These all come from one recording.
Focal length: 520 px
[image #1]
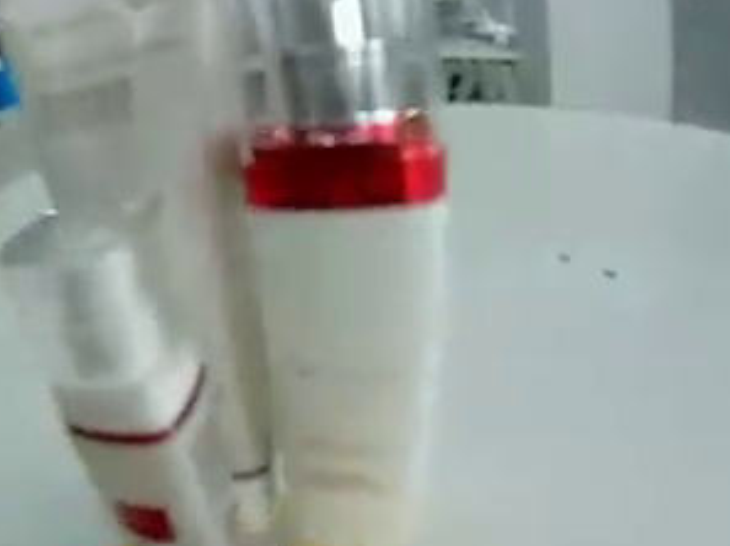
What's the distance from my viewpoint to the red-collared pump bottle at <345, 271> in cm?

9.0 cm.

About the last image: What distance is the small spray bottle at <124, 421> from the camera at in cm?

8.7 cm.

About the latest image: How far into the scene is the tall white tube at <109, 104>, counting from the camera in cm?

8.8 cm.

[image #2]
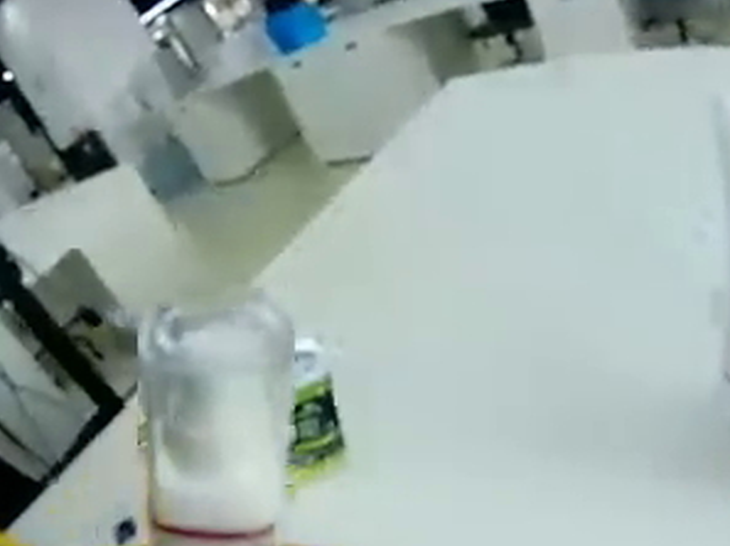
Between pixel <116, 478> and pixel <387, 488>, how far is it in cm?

24.6 cm.

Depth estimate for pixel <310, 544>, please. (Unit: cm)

28.2 cm.

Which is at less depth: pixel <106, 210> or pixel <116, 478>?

Pixel <116, 478>.

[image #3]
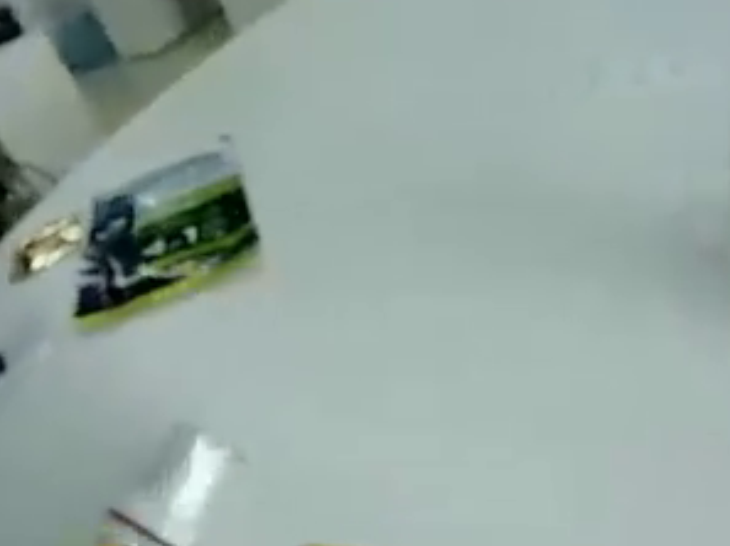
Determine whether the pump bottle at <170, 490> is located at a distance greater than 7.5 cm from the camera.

Yes.

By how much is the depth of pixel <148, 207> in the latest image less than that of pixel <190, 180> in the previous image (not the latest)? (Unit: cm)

375.2 cm.

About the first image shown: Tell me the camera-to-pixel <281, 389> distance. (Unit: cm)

10.8 cm.

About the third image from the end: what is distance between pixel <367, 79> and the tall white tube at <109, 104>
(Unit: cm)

5.0 cm.

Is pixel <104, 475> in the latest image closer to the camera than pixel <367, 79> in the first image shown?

No.

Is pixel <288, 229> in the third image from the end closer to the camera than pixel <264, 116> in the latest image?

Yes.

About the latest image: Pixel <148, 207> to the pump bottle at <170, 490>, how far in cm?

21.5 cm.

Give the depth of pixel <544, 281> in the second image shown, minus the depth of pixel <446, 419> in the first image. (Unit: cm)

21.8 cm.

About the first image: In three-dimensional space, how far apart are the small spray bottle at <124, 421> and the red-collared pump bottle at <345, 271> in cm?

5.1 cm.

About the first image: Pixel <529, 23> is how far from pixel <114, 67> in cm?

273.5 cm.

